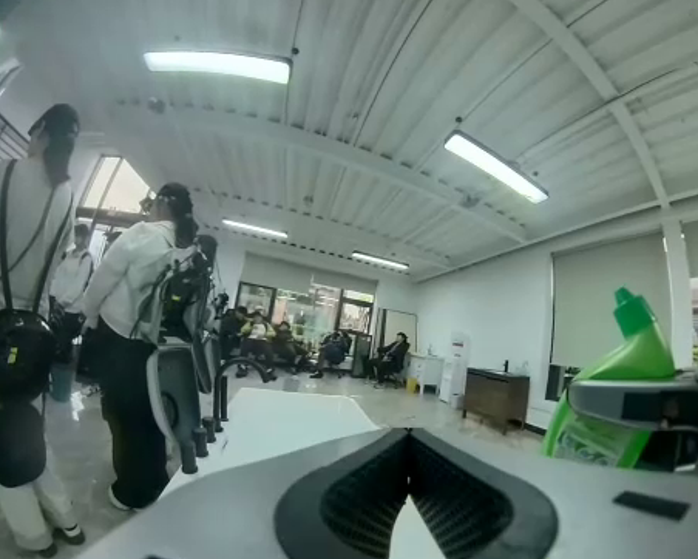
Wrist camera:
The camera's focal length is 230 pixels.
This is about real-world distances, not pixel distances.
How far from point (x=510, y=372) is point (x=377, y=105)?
My estimate is 11.9 feet.

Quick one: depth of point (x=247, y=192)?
The depth is 12.4 feet.

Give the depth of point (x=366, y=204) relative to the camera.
I'd estimate 11.5 feet.

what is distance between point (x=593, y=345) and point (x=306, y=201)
That's roughly 15.0 feet.

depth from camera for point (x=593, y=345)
It's about 5.8 feet away.

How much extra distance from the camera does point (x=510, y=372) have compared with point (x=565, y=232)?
1.4 feet farther.

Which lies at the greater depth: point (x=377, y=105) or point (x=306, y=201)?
Point (x=306, y=201), by depth.

